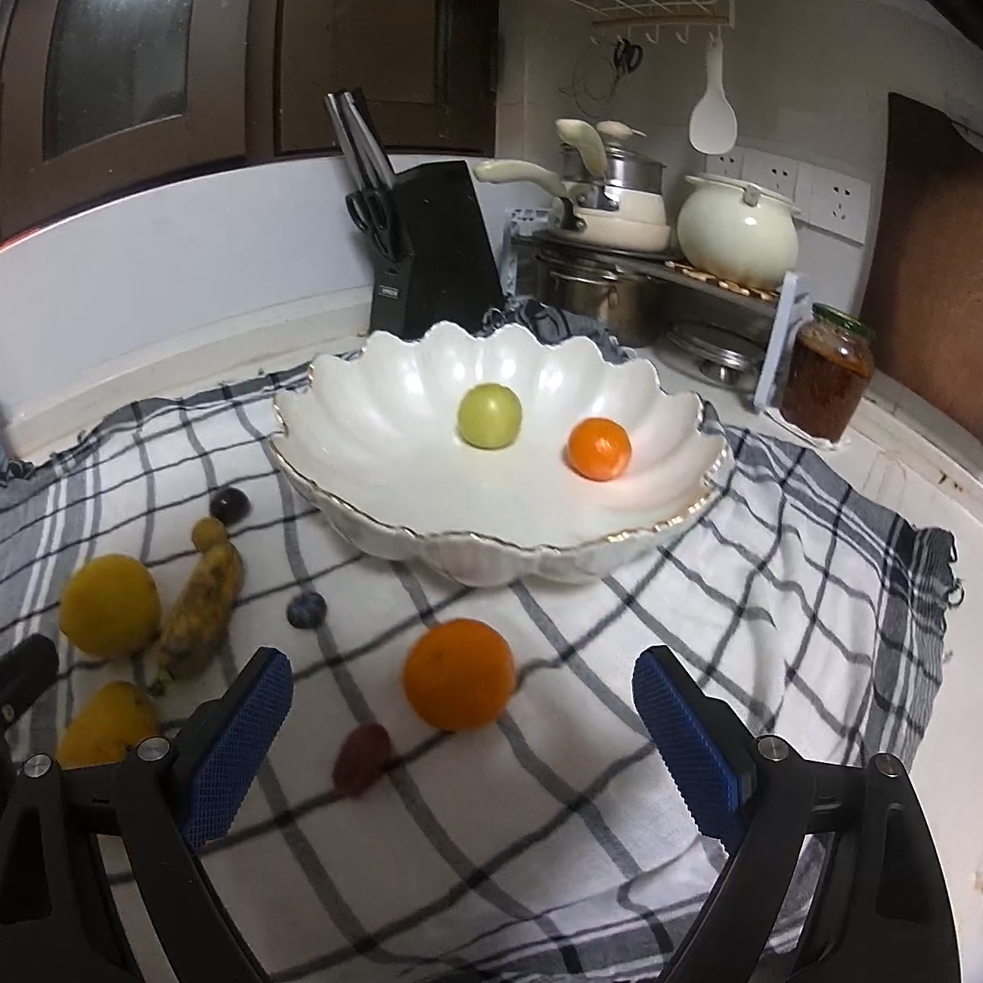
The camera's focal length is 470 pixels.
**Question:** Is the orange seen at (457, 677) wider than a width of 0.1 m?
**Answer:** nope

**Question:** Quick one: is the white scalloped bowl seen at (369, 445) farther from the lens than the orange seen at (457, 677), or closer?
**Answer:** farther

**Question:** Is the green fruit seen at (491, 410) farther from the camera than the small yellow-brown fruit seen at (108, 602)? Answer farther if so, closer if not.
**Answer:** farther

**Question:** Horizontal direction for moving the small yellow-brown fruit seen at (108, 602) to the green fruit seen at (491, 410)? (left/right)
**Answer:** right

